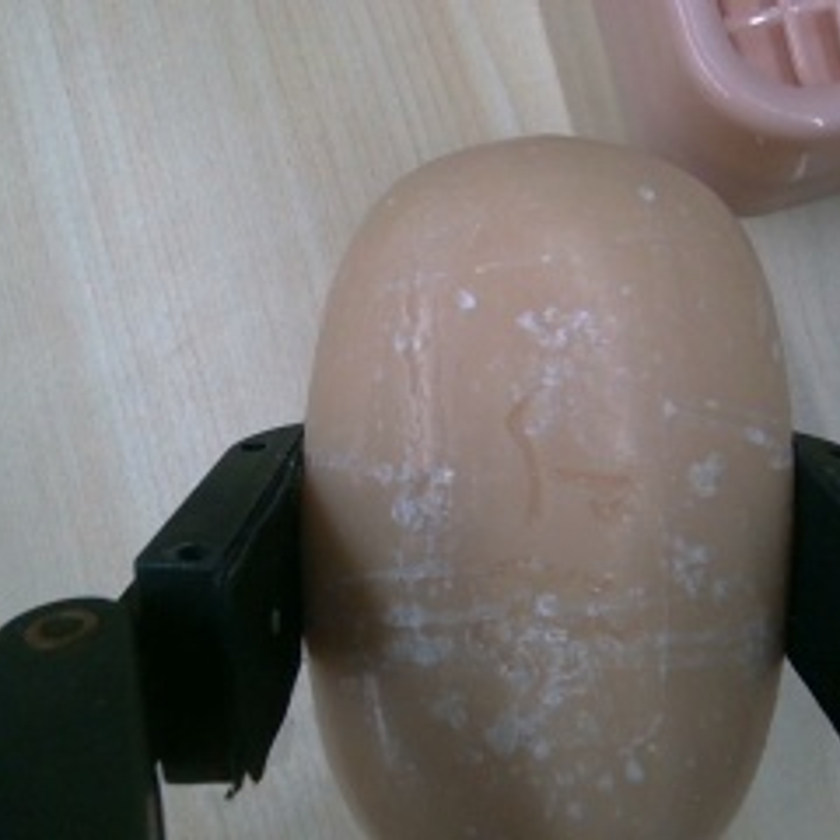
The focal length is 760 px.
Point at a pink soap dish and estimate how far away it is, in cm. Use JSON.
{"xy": [803, 96], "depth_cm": 10.3}
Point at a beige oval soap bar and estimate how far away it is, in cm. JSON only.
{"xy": [547, 505], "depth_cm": 7.1}
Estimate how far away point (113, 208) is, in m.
0.146
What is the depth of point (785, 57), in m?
0.106
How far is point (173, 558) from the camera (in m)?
0.066
